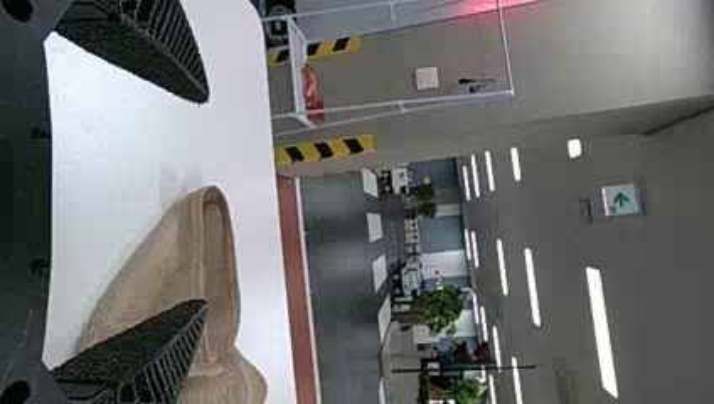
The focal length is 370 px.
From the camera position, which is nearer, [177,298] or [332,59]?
[177,298]

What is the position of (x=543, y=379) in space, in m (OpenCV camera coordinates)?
(3.003, 2.896, 5.837)

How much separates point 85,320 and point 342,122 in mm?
1956

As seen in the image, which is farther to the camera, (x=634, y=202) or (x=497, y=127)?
(x=634, y=202)

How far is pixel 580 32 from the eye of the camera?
2005 millimetres

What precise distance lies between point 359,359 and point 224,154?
4.800m

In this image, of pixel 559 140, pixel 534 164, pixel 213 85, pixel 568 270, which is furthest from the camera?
pixel 534 164

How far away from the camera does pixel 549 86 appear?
2018 mm

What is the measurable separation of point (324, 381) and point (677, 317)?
9.170 ft

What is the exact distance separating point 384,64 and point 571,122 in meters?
1.161

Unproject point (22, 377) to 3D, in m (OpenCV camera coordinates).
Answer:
(-0.088, 0.047, 0.095)

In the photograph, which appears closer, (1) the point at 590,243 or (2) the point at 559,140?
(2) the point at 559,140

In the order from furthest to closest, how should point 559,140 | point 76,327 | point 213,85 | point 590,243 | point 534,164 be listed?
point 534,164, point 590,243, point 559,140, point 213,85, point 76,327

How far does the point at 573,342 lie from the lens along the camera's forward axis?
180.76 inches

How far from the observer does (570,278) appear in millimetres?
4443

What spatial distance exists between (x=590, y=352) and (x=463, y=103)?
363.3 centimetres

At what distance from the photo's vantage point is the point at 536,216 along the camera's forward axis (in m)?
5.465

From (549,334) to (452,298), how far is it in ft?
9.807

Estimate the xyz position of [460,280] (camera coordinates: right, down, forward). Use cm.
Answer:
(244.6, 188.9, 862.0)

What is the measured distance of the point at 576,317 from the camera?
4379mm

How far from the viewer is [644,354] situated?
9.878ft

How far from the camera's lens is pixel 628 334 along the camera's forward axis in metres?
3.196

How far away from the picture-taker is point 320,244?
374.8 cm
